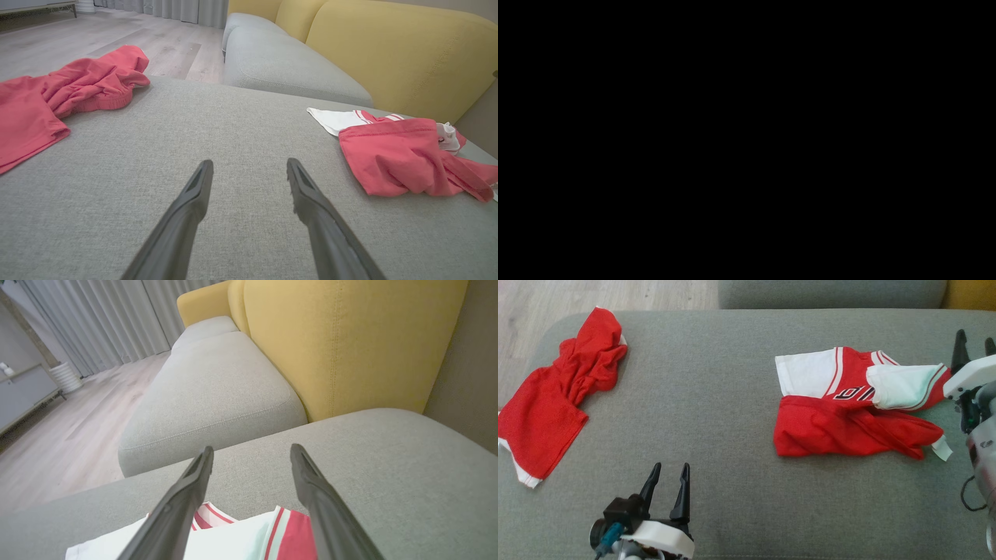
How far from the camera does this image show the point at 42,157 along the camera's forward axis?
0.611 ft

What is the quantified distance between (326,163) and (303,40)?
166.6 cm

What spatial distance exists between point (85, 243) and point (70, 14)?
11.109 ft

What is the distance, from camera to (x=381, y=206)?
223 mm

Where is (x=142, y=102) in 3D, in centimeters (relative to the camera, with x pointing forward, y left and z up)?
(29.6, 16.9, 7.2)

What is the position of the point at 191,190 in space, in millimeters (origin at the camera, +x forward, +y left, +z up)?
(81, 24, -18)

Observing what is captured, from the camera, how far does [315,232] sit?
72mm

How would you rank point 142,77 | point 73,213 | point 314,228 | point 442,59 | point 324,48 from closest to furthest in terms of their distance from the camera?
point 314,228 < point 73,213 < point 142,77 < point 442,59 < point 324,48

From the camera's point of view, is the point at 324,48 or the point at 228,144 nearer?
the point at 228,144

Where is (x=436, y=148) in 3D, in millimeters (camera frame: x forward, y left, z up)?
(219, -224, 0)

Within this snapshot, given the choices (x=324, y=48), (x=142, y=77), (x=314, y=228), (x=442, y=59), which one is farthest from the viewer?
(x=324, y=48)

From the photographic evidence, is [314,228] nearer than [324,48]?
Yes

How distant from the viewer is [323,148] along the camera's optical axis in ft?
0.93

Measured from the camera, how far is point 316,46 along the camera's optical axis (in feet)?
4.41

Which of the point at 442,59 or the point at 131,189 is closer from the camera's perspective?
the point at 131,189

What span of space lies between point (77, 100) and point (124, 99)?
0.178ft

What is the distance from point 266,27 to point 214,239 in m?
1.80

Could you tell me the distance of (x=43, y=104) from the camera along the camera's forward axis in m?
0.21

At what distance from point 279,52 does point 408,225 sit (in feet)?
2.68

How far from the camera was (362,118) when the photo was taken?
15.37 inches

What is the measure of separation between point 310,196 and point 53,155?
0.26 metres

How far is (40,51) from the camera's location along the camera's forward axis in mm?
1237

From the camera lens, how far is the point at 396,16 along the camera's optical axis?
742 millimetres
